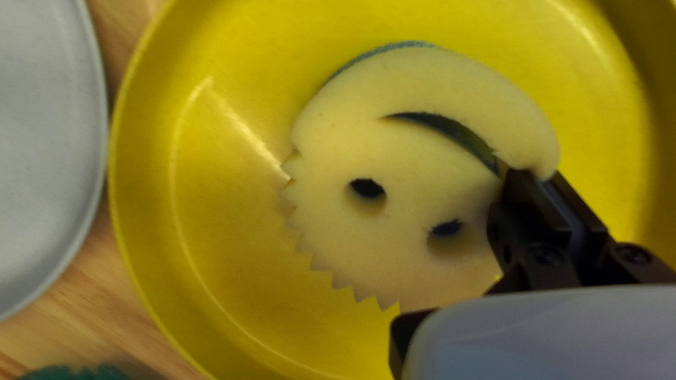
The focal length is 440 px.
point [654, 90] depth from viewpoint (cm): 18.0
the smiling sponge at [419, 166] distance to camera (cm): 14.5
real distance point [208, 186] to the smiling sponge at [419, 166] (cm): 9.9
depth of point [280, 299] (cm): 21.8
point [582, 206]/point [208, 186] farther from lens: point [208, 186]
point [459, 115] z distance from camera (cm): 13.4
